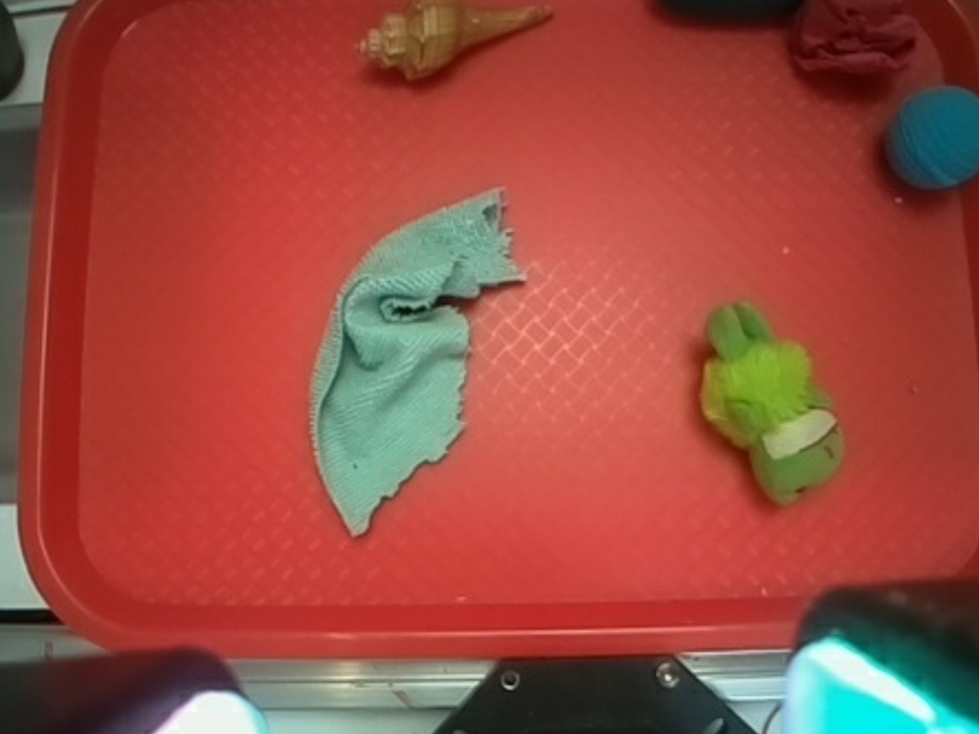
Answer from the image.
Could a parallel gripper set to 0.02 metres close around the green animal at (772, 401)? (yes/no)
no

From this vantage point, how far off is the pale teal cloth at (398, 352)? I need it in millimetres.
It's 274 millimetres away.

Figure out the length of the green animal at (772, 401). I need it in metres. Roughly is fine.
Roughly 0.07 metres at its longest.

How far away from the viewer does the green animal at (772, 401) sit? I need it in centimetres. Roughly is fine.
I'd estimate 26 centimetres.

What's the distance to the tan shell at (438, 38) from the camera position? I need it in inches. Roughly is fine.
11 inches or so.

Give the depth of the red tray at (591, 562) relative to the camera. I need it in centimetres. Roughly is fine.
I'd say 28 centimetres.

